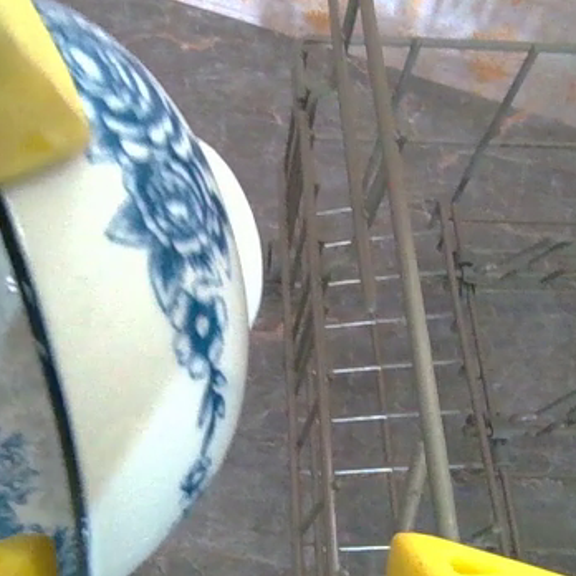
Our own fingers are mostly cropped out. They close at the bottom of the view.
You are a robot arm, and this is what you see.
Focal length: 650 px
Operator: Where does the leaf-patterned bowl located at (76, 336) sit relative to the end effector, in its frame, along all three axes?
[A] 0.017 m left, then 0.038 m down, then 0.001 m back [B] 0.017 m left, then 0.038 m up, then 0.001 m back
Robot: [B] 0.017 m left, then 0.038 m up, then 0.001 m back
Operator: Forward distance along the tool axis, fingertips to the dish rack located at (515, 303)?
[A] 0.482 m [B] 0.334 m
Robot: [B] 0.334 m
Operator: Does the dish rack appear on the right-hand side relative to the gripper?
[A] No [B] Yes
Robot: [B] Yes
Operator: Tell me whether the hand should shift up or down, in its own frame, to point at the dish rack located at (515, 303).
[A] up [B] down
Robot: [B] down
